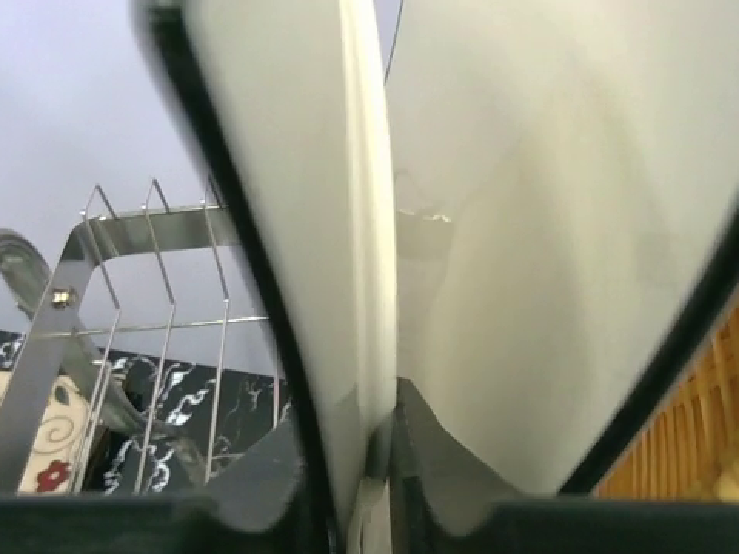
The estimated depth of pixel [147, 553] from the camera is 3.2 centimetres.
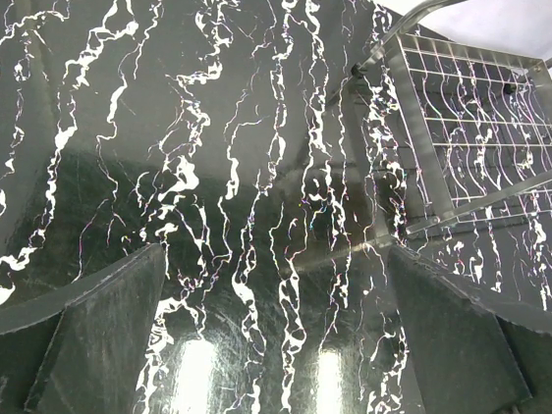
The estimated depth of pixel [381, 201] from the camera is 52.6 centimetres.
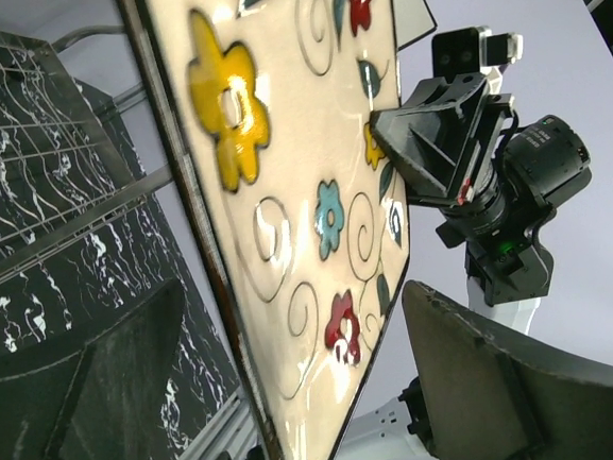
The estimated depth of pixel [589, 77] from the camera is 77.9 centimetres.
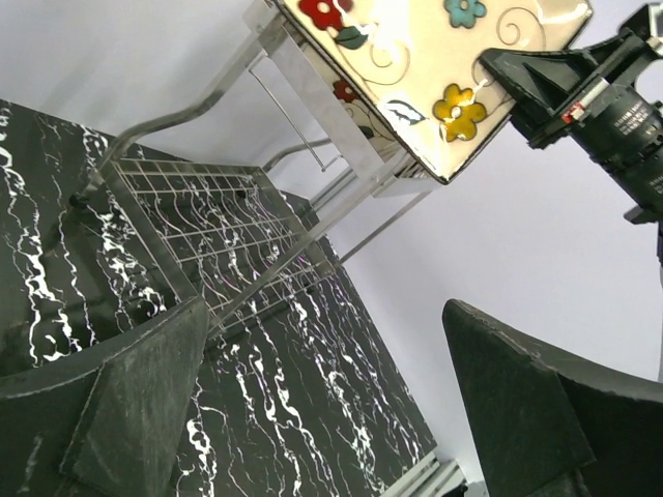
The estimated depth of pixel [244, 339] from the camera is 64.2 centimetres.
